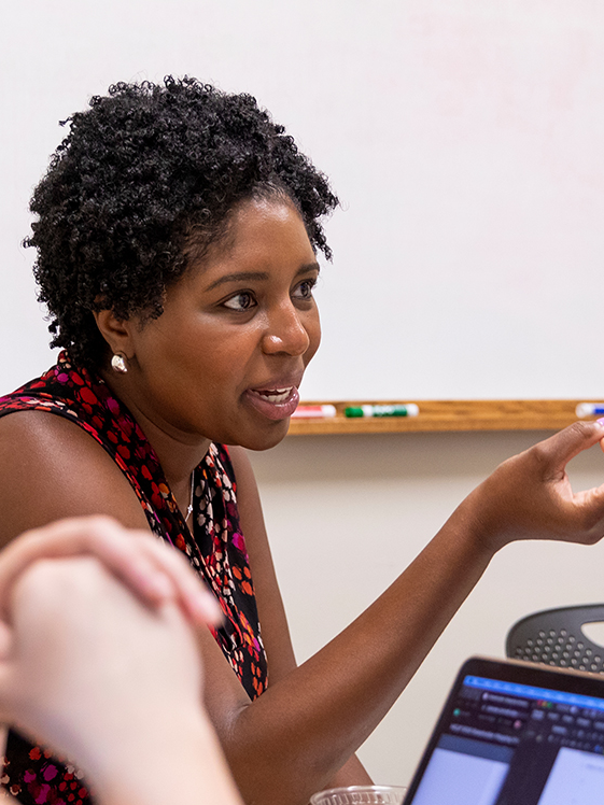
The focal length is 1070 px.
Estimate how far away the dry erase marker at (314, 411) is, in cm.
191.4
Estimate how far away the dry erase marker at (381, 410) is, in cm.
196.2
